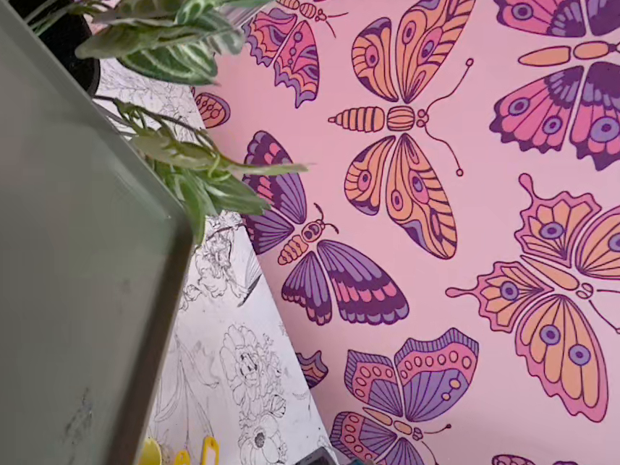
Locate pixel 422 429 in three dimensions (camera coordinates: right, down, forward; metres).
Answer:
(0.139, 0.251, 0.736)

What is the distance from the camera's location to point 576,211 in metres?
0.66

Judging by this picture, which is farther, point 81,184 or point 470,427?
point 470,427

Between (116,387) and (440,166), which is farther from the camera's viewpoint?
(440,166)

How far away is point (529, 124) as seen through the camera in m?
0.66

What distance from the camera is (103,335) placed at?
0.15 meters

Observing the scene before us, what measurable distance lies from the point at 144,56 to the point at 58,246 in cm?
10.6

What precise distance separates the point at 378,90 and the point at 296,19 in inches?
5.78

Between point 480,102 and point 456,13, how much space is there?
100 mm

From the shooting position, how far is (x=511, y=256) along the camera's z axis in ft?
2.23

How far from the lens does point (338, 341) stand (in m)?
0.76

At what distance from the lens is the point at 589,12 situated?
2.067ft

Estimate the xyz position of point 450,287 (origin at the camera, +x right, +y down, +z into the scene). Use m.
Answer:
(0.159, 0.067, 0.702)

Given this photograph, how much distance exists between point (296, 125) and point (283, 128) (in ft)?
0.07

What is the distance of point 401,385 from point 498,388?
0.355 feet

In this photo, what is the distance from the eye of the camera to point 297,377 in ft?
2.31

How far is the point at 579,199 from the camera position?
65.4 centimetres

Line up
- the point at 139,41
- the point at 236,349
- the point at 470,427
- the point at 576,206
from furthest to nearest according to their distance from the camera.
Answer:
the point at 470,427, the point at 576,206, the point at 236,349, the point at 139,41

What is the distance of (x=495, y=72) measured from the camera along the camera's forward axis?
65.9 centimetres

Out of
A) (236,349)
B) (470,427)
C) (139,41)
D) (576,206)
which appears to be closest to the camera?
(139,41)

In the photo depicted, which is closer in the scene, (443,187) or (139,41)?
(139,41)

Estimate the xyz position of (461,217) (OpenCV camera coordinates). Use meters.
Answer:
(0.166, -0.015, 0.689)

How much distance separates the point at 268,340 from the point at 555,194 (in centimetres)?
35.2
